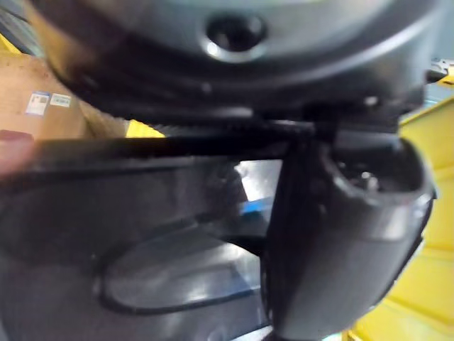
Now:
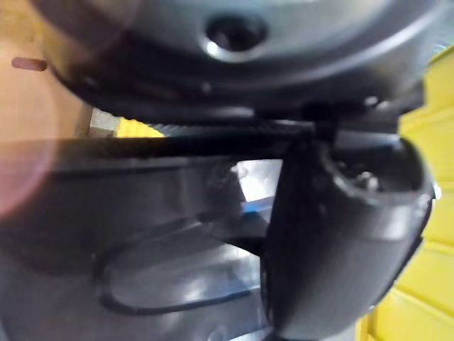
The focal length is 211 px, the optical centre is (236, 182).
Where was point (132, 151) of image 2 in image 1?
on the gripper
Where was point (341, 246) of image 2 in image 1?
on the gripper
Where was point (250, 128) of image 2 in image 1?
on the gripper
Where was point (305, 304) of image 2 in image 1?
on the gripper
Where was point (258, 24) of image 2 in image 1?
moved
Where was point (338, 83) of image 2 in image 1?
on the gripper
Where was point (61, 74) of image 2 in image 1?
on the gripper
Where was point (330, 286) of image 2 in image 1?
on the gripper
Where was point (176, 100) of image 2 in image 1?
on the gripper
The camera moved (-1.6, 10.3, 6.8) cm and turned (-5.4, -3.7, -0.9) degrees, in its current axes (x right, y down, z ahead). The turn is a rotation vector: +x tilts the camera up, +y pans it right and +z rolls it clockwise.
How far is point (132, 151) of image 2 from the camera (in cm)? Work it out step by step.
Same point in image 1: it moves with the camera, so can't triangulate
Estimated depth ≈ 7.8 cm
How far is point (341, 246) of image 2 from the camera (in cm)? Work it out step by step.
Same point in image 1: it moves with the camera, so can't triangulate
Estimated depth ≈ 4.9 cm
